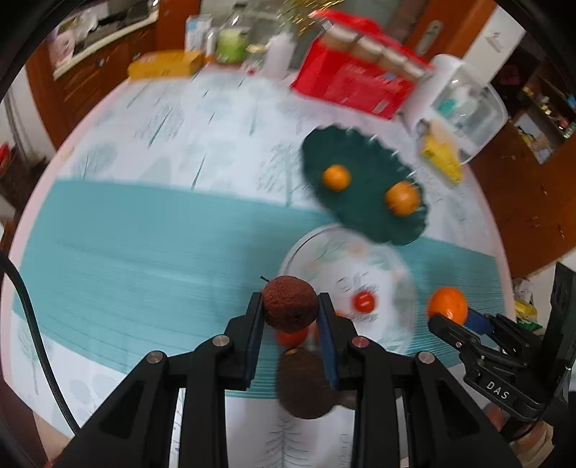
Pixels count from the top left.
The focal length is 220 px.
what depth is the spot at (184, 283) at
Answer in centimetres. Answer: roughly 20.8 cm
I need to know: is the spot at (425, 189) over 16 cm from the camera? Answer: yep
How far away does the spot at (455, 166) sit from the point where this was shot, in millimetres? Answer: roughly 399 mm
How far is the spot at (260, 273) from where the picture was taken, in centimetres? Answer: roughly 23.5 cm
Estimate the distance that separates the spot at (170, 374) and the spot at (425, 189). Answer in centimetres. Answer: roughly 49.8 cm
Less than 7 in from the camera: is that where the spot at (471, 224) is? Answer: nope
